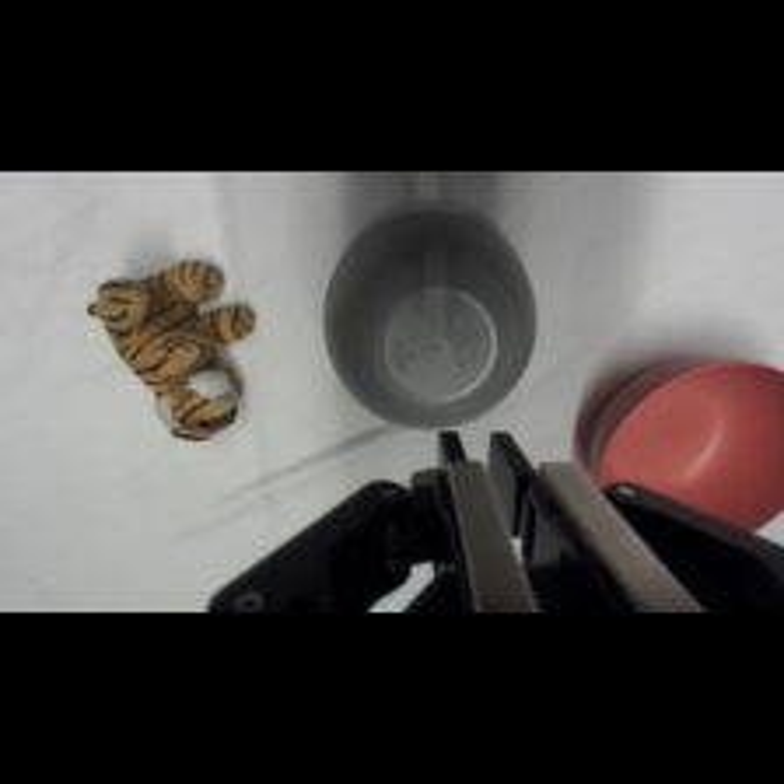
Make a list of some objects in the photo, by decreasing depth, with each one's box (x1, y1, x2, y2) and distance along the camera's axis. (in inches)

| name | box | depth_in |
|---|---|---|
| red bowl | [588, 360, 784, 532] | 15.8 |
| tiger plush toy | [88, 262, 256, 441] | 11.9 |
| gray bowl | [326, 210, 536, 430] | 11.5 |

